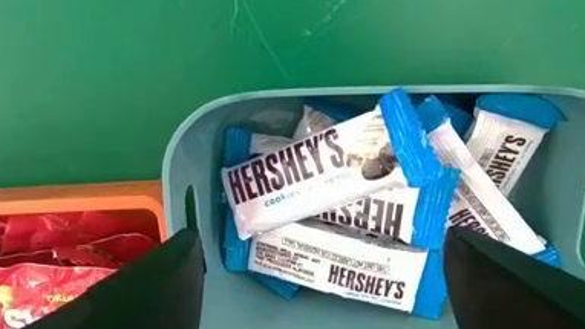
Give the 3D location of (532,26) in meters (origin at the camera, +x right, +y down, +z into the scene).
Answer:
(0.096, -0.055, 0.203)

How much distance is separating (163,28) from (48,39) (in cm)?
5.1

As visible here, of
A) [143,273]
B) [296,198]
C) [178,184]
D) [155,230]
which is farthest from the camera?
[155,230]

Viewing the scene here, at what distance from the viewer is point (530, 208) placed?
214mm

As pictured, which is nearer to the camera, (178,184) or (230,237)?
(178,184)

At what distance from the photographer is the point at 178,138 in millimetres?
160

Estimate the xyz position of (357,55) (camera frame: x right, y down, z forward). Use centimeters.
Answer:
(2.7, -4.5, 21.0)

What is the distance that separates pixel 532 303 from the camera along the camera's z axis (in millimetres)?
78

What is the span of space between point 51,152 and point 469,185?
0.601 feet

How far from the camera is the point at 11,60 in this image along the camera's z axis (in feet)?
0.712

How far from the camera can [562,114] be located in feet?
0.613

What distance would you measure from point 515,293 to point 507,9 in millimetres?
154

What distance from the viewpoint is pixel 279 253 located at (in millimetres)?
207

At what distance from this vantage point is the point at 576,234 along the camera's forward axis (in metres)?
0.190

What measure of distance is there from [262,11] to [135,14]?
54 millimetres

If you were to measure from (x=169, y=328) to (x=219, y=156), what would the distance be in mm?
138

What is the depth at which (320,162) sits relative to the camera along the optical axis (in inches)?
7.44

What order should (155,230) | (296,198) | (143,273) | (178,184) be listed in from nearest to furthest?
(143,273) < (178,184) < (296,198) < (155,230)

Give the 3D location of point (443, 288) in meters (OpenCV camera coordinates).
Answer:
(0.060, 0.050, 0.201)

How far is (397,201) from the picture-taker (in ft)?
0.604

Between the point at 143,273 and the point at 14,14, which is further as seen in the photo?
the point at 14,14

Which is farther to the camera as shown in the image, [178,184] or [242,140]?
[242,140]
